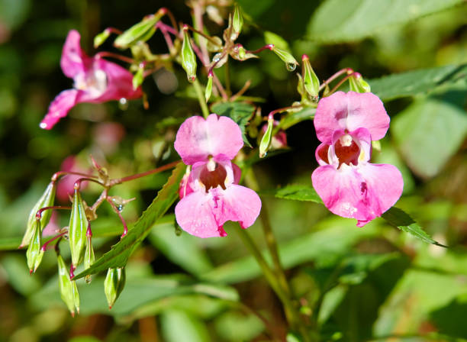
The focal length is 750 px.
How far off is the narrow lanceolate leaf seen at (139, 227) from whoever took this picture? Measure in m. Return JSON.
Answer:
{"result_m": 0.199}
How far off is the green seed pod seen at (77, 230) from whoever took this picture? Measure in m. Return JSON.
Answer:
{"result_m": 0.205}
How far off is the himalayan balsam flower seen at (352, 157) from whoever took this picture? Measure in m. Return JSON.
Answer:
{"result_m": 0.212}
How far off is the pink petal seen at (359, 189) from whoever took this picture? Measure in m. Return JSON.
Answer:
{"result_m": 0.200}
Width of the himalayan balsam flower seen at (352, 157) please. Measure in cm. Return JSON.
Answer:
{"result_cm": 2.0}
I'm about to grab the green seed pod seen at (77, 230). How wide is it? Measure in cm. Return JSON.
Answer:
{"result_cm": 0.5}
